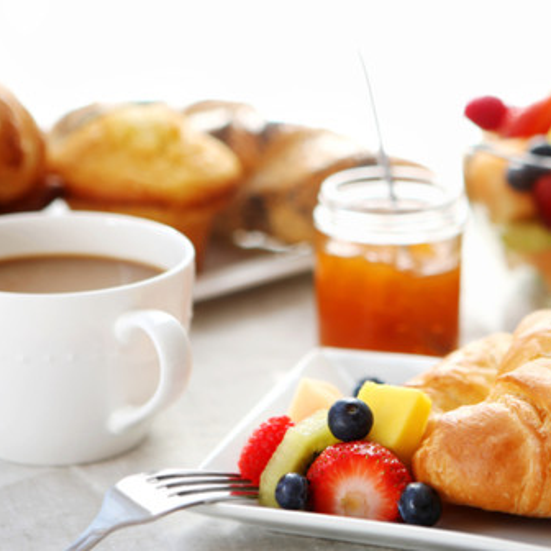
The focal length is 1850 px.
In this photo, of the white coffee mug at (59, 336) and the muffin at (143, 166), the one closer to the camera is the white coffee mug.
For the jar of marmalade at (389, 261), the width is 6.6 cm.
The longest side of the muffin at (143, 166) is approximately 9.2 cm.
